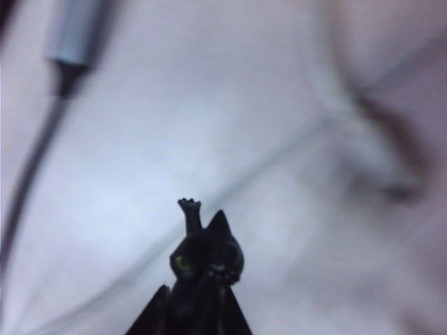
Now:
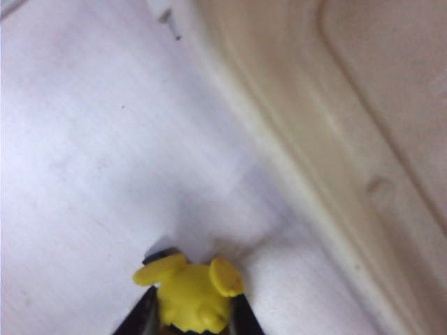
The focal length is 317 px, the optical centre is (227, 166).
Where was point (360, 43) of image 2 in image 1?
out of view
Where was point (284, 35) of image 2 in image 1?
out of view
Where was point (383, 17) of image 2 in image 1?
out of view
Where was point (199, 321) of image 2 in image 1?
out of view
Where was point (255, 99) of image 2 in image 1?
out of view
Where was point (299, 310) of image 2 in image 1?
out of view
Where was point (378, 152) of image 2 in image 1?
out of view
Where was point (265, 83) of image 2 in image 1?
out of view
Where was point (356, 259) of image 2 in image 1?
out of view
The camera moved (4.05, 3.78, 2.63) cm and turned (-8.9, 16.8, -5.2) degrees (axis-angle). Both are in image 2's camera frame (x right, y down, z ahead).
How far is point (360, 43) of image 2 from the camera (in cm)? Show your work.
Same point in image 1: out of view, so can't triangulate
Depth by eye ~ 9.5 cm
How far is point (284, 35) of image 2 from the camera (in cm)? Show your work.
Same point in image 1: out of view, so can't triangulate
Depth by eye ~ 9.6 cm
